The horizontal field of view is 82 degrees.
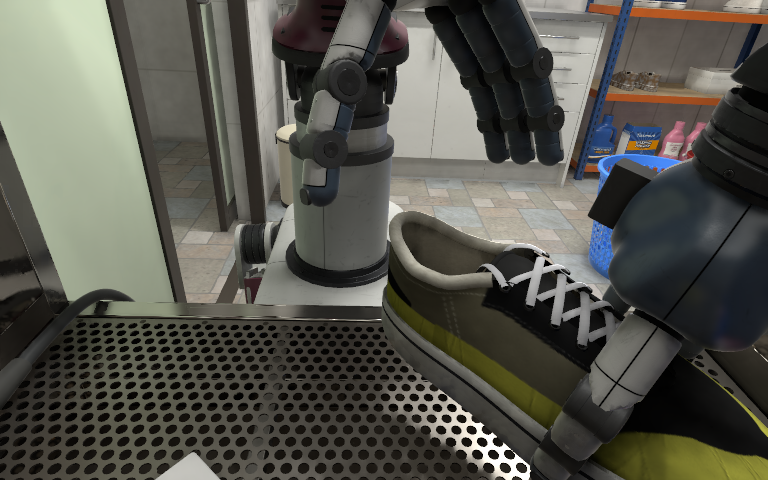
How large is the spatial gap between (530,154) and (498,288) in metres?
0.099

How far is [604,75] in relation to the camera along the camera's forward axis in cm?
244.4

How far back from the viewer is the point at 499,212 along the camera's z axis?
2.287 metres

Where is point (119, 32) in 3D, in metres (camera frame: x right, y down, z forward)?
(-0.466, -0.365, 0.785)

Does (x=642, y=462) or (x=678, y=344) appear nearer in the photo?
(x=678, y=344)

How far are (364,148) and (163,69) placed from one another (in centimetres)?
266.7

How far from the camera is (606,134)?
2.632 m

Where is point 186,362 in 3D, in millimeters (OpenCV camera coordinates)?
(-182, 113, 411)

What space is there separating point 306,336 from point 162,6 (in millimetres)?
2854

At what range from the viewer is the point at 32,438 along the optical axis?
33.8cm

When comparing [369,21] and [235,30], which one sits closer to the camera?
[369,21]

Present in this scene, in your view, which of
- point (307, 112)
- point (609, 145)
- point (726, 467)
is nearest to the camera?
point (726, 467)

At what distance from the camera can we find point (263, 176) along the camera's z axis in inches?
83.51

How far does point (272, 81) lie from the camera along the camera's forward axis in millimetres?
2272

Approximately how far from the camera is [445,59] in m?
2.241

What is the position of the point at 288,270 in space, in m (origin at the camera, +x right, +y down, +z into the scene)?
(-0.162, 0.052, 0.757)

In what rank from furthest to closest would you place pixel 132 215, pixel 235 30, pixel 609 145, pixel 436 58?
pixel 609 145 → pixel 436 58 → pixel 235 30 → pixel 132 215

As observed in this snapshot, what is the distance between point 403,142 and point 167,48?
61.83 inches

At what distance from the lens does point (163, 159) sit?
2686 millimetres

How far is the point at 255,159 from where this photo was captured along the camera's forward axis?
1.888 metres

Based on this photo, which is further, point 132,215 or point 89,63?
point 132,215

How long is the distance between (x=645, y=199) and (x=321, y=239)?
545 millimetres
